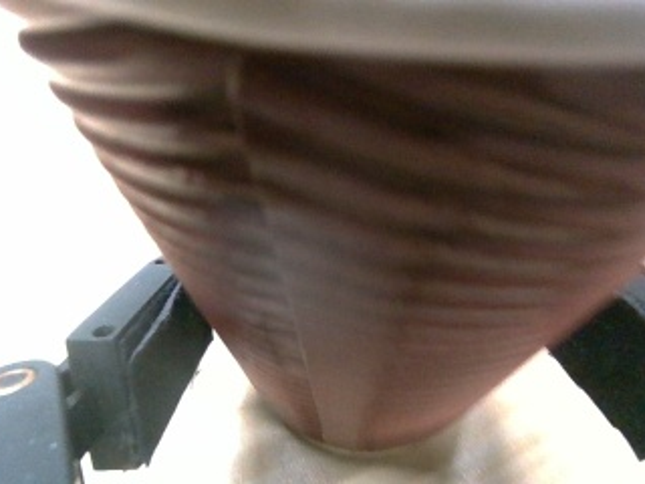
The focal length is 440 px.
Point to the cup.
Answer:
(410, 202)

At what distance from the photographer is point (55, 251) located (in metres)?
0.149

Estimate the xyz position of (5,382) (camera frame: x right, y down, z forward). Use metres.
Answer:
(-0.044, 0.020, 0.062)

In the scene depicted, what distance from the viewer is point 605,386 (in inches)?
3.03

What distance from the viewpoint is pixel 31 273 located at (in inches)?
5.45

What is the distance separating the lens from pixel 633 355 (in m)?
0.071

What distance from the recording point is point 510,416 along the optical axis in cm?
9.6

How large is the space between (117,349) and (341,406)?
0.038 meters

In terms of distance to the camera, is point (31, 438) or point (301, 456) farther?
point (301, 456)

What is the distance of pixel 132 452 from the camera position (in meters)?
0.070

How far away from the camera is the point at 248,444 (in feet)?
0.305

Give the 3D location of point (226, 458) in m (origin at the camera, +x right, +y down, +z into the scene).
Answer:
(-0.020, 0.045, 0.091)

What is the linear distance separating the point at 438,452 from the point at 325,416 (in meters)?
0.028

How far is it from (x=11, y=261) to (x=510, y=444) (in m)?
0.155

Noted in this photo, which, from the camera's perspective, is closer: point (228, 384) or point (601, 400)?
point (601, 400)

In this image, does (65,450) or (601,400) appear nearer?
(65,450)

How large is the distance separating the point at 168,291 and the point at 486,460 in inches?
2.87

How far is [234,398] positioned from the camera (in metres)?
0.100
